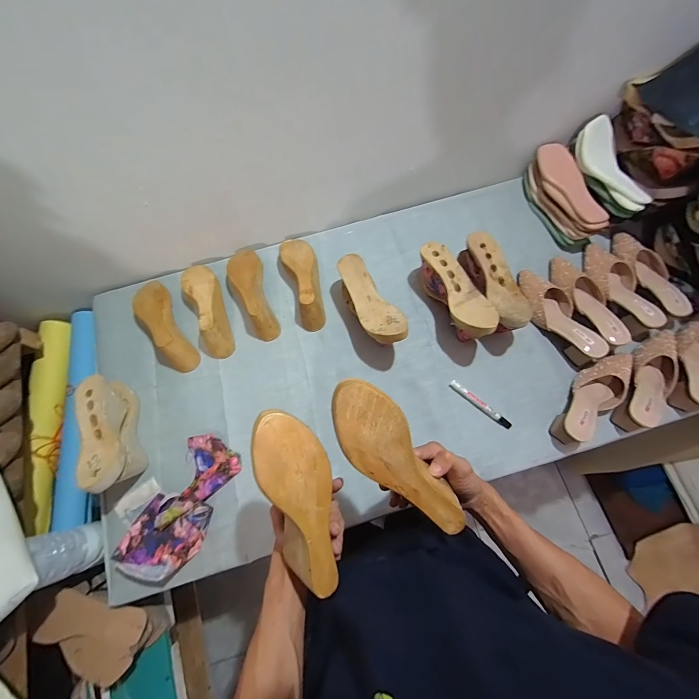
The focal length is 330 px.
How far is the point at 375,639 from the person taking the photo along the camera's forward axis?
0.922 ft

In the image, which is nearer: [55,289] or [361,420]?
[361,420]

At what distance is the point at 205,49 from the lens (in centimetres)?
54.5

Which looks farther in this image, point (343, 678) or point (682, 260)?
point (682, 260)

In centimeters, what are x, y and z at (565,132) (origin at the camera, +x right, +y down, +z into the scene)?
(54.2, -54.4, 83.2)

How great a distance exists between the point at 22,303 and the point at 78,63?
2.103ft

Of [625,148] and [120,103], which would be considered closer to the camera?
[120,103]

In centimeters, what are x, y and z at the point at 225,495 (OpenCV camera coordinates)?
(-25.2, 29.7, 67.6)

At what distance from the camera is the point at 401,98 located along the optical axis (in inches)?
29.97

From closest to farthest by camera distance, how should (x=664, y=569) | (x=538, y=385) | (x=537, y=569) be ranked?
(x=537, y=569), (x=538, y=385), (x=664, y=569)

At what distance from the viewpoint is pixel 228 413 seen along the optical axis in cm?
73.6

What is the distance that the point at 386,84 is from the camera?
2.435ft

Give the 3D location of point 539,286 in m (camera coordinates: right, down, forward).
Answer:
(0.447, -0.148, 0.781)

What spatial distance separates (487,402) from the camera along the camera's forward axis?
0.740 metres

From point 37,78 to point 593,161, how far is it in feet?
3.591

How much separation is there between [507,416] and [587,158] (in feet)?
2.188

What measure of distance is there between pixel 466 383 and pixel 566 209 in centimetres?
51.0

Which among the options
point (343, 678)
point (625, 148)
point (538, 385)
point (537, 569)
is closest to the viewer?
point (343, 678)

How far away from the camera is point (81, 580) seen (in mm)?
710

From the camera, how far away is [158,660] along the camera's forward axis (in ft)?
2.369

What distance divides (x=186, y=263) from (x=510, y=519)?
0.901 m

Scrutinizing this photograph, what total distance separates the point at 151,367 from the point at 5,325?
13.05 inches

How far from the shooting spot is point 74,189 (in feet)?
2.000
